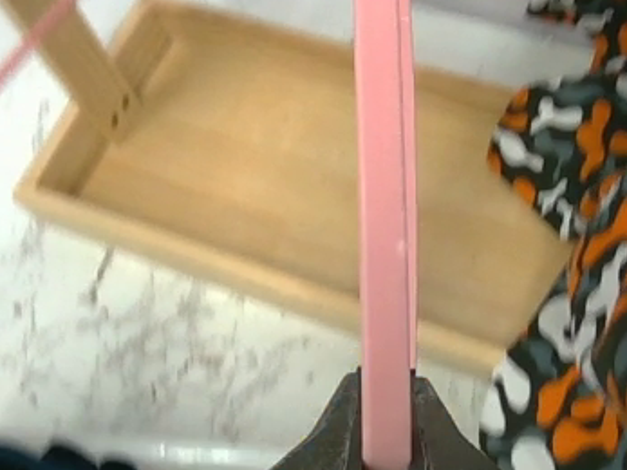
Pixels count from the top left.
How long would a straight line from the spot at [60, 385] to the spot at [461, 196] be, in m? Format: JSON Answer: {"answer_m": 0.372}
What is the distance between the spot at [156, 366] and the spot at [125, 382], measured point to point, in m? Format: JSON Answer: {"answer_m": 0.028}
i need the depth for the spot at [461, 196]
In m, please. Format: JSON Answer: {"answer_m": 0.607}
